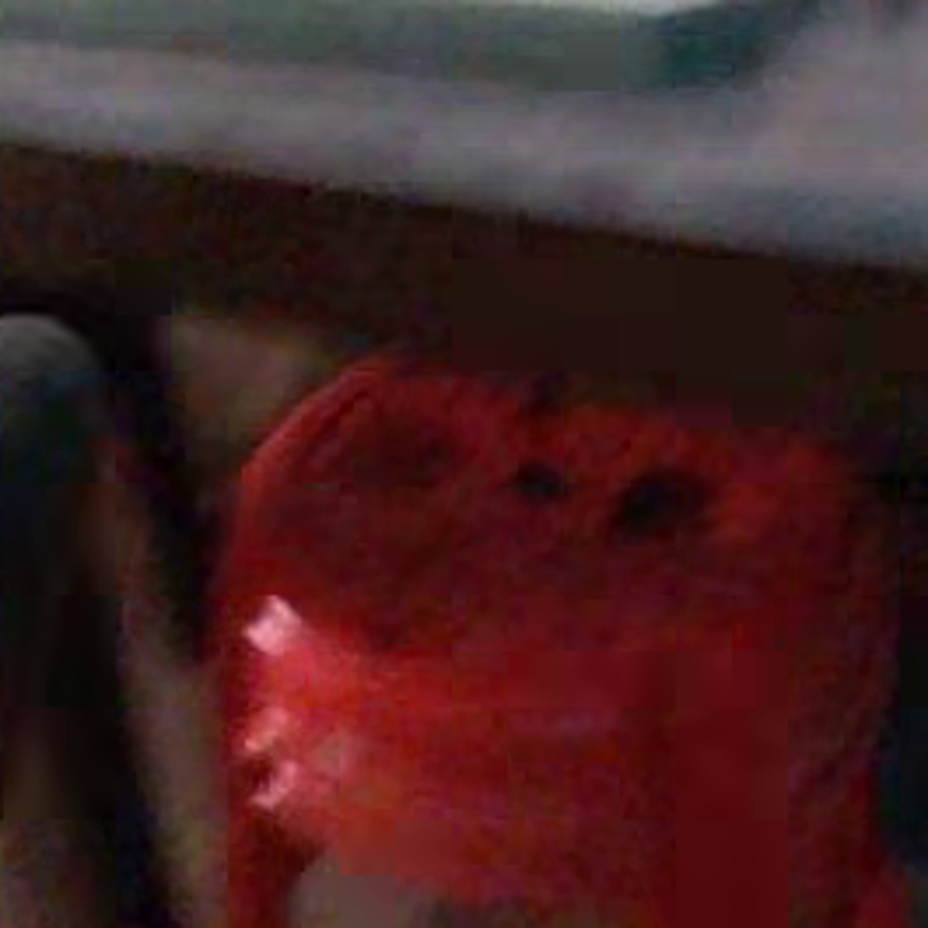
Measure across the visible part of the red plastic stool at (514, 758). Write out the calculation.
True span ≈ 28.0 cm
Opposite edges: (229, 758), (870, 758)
Span in the image = 870 − 229 = 641 px
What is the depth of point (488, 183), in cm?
34.6
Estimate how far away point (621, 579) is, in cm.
56.6
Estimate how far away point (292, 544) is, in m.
0.606
